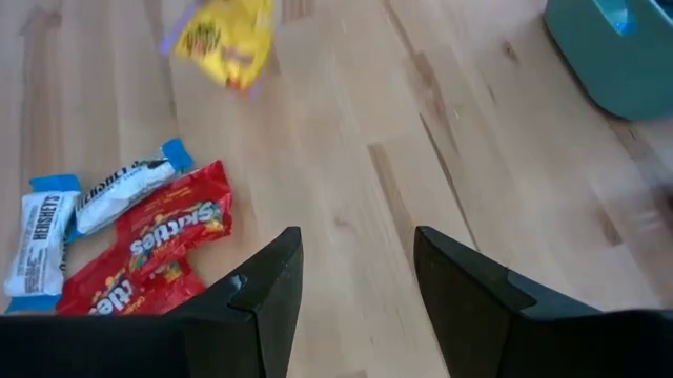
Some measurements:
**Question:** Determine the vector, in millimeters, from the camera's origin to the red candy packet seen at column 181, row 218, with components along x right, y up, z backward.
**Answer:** [-97, -19, -215]

